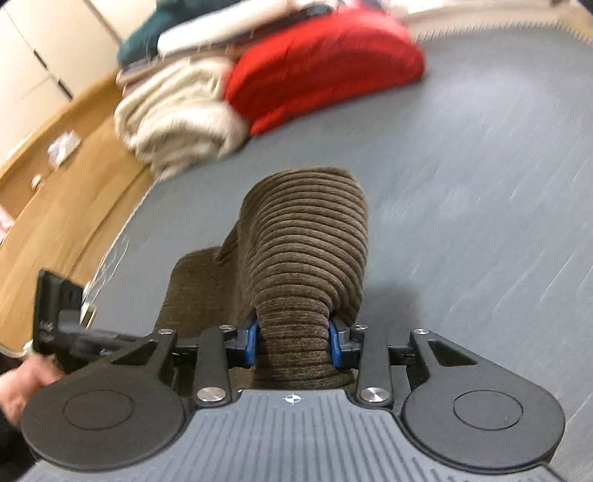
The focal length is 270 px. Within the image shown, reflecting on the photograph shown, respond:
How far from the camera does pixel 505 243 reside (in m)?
0.262

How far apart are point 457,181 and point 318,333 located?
0.369 m

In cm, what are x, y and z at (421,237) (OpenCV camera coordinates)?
(17.4, -1.3, 33.9)

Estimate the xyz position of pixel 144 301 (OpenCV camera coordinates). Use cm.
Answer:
(-36.2, 13.4, 61.8)

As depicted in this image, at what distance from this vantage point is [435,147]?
1.387ft

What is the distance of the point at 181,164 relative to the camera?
1060 millimetres

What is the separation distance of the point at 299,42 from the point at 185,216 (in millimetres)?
590

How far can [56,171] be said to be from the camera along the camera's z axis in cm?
79.5

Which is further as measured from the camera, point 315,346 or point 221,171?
point 221,171

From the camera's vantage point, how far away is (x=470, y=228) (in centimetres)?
30.3

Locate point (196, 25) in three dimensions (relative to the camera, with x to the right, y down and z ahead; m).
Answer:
(-0.321, -0.769, 0.693)

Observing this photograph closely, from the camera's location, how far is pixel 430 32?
2.661 ft

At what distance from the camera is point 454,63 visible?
57.6 centimetres

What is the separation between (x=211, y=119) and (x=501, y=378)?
3.067ft

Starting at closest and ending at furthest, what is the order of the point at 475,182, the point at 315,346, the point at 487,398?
the point at 487,398, the point at 315,346, the point at 475,182

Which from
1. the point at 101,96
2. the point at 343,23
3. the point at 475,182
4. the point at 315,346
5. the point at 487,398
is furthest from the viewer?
the point at 101,96

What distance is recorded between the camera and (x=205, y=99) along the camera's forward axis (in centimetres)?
81.5

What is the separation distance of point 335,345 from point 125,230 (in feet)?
3.925

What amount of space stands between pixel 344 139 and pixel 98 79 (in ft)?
4.408

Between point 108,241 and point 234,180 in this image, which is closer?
point 234,180

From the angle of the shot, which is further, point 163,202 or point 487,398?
point 163,202

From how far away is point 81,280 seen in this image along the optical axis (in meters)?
0.871

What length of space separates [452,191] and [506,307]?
0.194 meters
